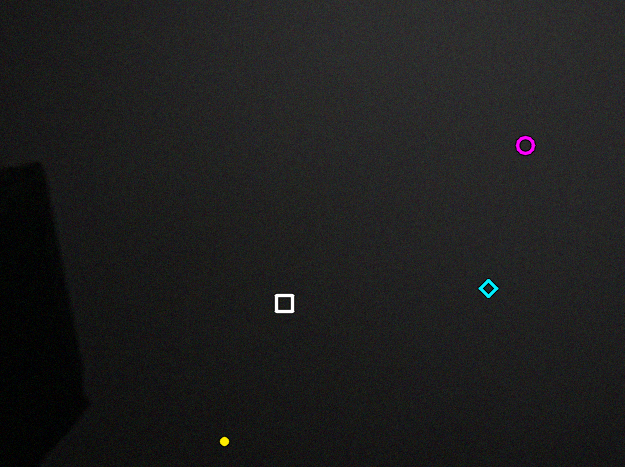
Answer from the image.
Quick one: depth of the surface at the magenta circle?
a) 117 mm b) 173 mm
b

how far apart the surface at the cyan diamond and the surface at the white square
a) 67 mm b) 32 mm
b

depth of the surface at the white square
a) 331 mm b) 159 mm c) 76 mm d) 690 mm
b

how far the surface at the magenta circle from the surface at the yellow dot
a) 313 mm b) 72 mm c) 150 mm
b

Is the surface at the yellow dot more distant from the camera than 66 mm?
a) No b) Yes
b

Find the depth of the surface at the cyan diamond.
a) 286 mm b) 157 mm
b

